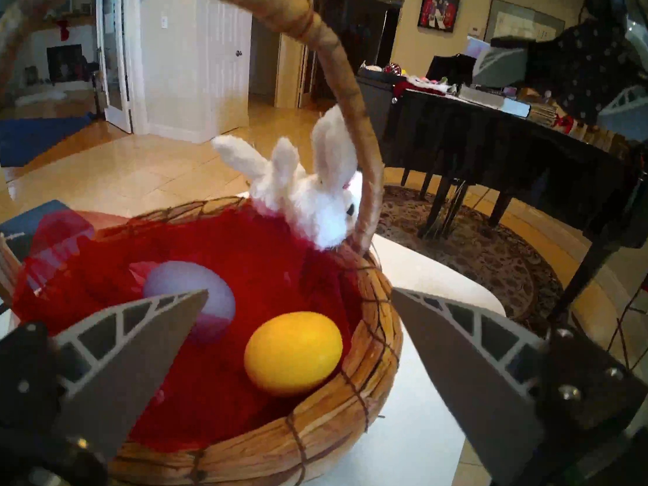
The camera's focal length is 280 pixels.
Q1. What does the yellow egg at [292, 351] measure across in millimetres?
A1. Approximately 50 millimeters

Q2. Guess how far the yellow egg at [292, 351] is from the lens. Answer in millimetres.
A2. Approximately 132 millimeters

